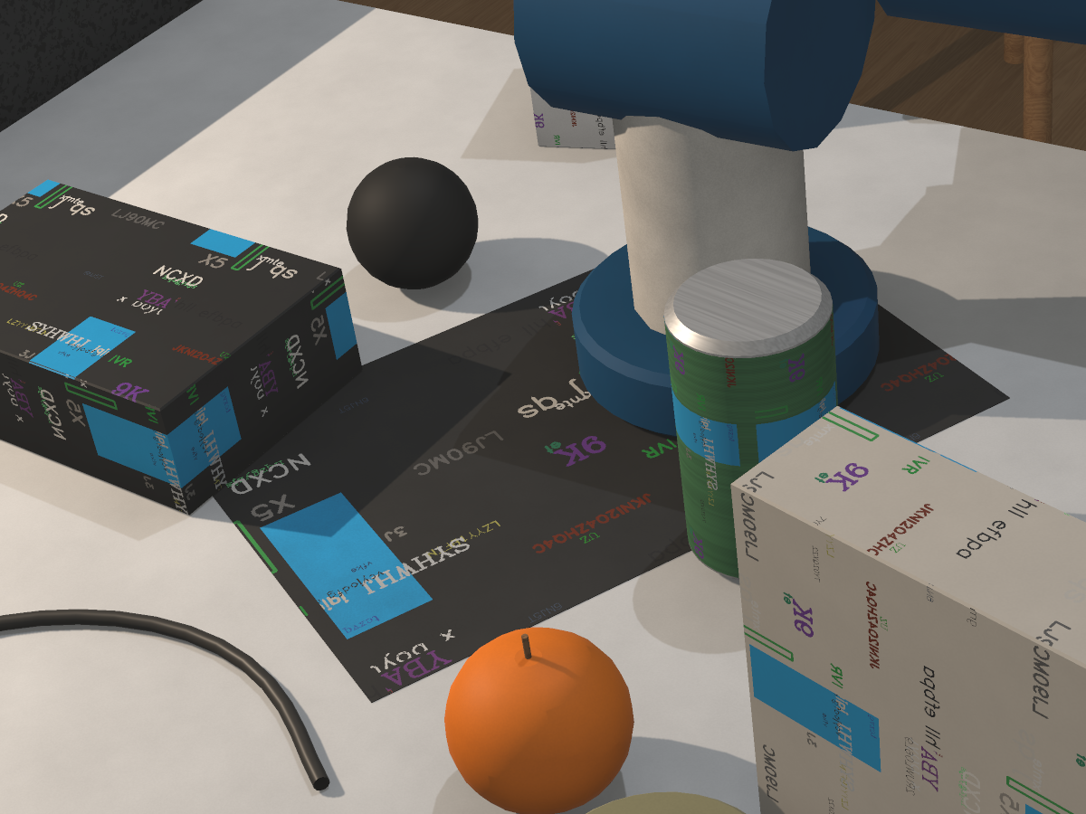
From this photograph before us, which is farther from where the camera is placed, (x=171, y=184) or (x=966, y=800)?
(x=171, y=184)

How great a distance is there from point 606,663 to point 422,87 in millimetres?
579

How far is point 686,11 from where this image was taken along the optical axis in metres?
0.870

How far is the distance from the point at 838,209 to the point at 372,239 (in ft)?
0.798

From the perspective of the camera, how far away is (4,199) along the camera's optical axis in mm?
1245

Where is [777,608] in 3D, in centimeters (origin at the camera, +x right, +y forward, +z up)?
(7.8, 71.9, -6.6)

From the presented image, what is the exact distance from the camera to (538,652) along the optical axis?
789mm

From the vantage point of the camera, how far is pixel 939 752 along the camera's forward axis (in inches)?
27.20

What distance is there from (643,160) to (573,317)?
0.349 feet

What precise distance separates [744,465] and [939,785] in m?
0.194

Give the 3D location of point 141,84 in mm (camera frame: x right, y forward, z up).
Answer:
(-247, 1341, 199)

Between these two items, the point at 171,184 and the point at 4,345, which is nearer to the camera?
the point at 4,345

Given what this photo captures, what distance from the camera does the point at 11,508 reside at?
3.301 ft

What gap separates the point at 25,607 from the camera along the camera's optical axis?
0.947 meters

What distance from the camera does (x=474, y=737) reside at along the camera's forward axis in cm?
78.1

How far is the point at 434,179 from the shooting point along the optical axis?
1.079 m

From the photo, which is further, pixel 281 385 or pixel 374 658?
pixel 281 385
